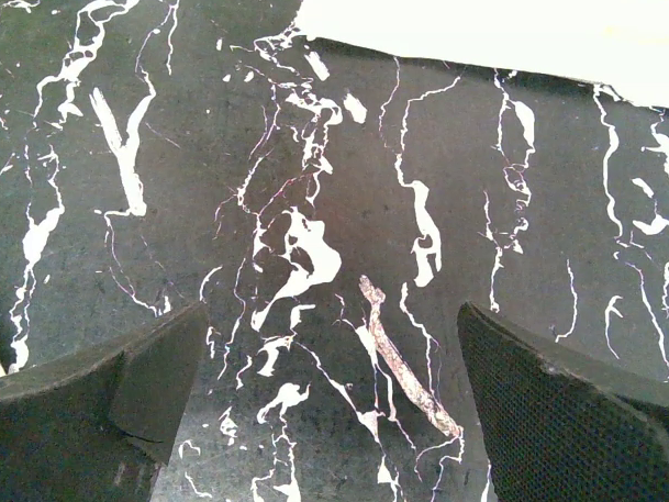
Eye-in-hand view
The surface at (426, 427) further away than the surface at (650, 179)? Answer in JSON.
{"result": false}
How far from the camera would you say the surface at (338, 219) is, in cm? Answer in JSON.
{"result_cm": 20.1}
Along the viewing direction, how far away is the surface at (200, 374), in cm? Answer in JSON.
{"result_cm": 17.8}
